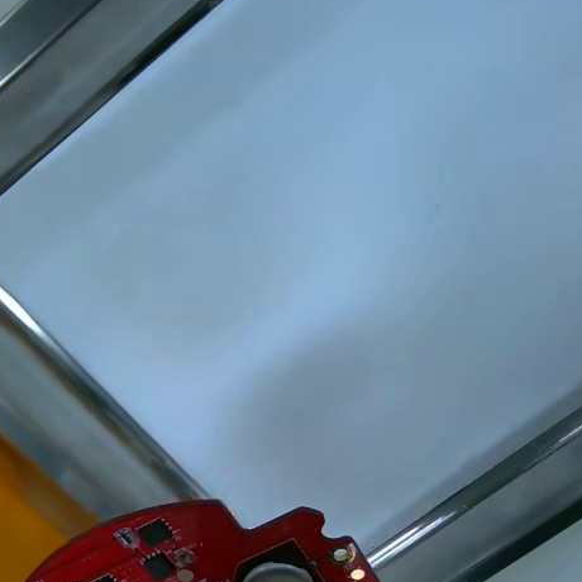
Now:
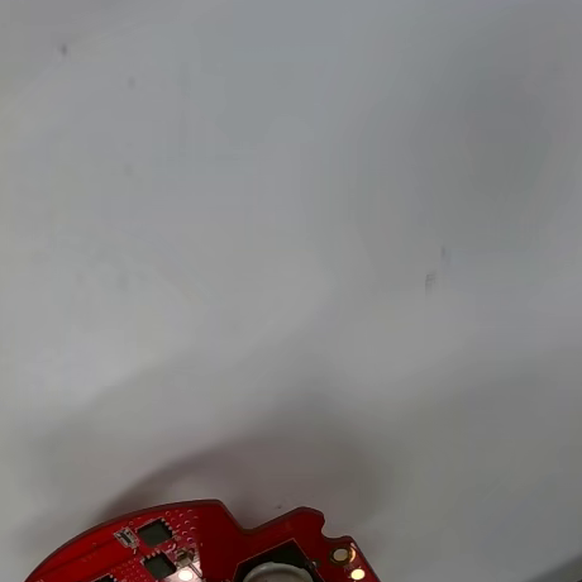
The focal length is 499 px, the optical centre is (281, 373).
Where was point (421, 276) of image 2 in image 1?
[421, 217]
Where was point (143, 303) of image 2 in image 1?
[261, 251]
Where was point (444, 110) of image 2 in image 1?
[422, 120]
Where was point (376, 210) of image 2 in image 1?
[390, 181]
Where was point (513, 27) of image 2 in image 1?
[454, 71]
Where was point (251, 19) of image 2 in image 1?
[311, 87]
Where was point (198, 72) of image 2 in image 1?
[285, 118]
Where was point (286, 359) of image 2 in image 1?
[346, 278]
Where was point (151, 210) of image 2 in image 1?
[263, 196]
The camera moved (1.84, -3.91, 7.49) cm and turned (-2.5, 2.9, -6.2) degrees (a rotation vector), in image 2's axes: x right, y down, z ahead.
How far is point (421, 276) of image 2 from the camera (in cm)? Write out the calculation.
In image 1: (421, 217)
Lens distortion: small
With the camera's turn undone = (421, 217) rotated by (2.5, -2.9, 6.2) degrees = (413, 210)
Shift in y = 210 - 276 = -66 px
Pixels from centre = 210 - 373 = -163 px
Depth = (focal length × move down - pixels from centre × move ahead) / shift = (499 × (-3.91) - (-163) × 7.49) / (-66) = (-1951.09 - (-1220.87)) / (-66) = -730.22 / (-66) = 11.1 cm
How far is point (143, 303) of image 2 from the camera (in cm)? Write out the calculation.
In image 1: (261, 251)
Lens distortion: small
With the camera's turn undone = (261, 251) rotated by (2.5, -2.9, 6.2) degrees = (250, 224)
Shift in x = 250 - 143 = 107 px
Pixels from centre = 250 - 281 = -31 px
Depth = (focal length × move right - pixels from centre × move ahead) / shift = (499 × 1.84 - (-31) × 7.49) / 107 = (918.16 - (-232.19)) / 107 = 1150.35 / 107 = 10.8 cm
